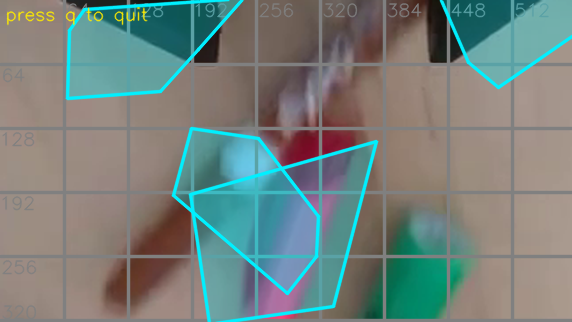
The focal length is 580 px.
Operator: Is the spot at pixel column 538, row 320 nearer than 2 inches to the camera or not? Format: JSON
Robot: {"value": false}
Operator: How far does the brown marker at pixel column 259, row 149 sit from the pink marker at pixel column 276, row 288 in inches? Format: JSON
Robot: {"value_in": 1.3}
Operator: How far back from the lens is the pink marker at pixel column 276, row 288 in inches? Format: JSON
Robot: {"value_in": 5.2}
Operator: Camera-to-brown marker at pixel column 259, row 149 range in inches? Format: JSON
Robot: {"value_in": 4.8}
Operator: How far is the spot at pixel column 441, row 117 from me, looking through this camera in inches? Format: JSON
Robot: {"value_in": 4.9}
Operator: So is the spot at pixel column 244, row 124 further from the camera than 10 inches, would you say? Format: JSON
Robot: {"value": false}
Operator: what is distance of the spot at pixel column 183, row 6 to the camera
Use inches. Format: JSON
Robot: {"value_in": 3.6}
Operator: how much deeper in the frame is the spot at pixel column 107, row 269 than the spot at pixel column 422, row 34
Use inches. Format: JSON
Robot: {"value_in": 1.3}
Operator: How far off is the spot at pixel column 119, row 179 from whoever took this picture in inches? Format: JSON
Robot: {"value_in": 5.4}
